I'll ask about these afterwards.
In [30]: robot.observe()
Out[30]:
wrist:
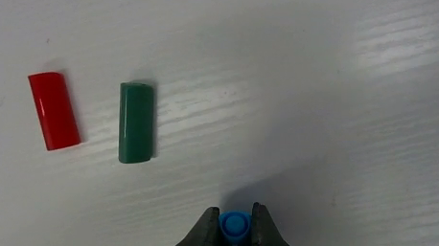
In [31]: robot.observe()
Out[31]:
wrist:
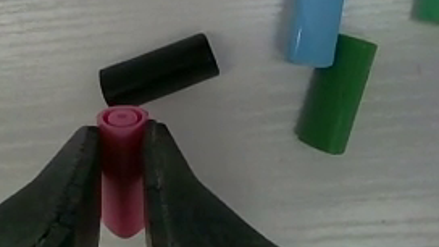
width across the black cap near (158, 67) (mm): 12
